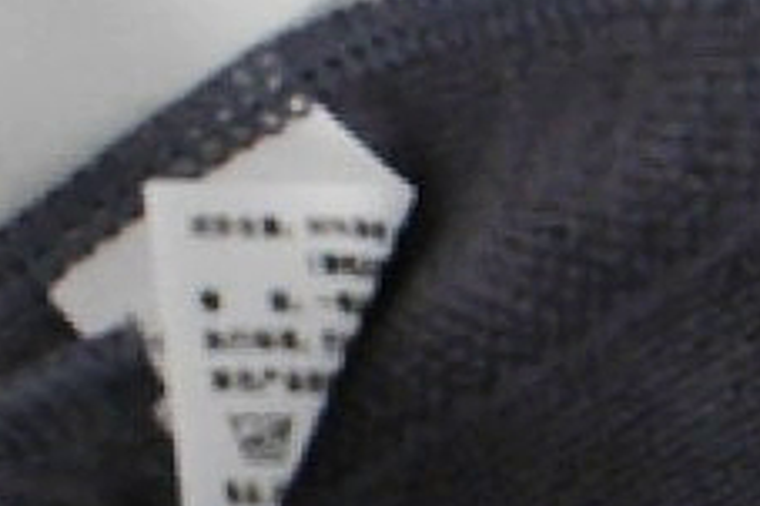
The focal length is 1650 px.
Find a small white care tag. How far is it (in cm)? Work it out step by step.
Pixel: (262, 350)
Edges: (87, 256), (341, 369)
Span in pixels = √((341 − 87)² + (369 − 256)²) = 278 px
True span ≈ 2.0 cm
Depth = focal length × true span / span in pixels = 1650 × 2.0 / 278 = 11.9 cm
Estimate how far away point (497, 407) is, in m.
0.126
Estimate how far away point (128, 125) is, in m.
0.121
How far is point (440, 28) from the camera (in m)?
0.118
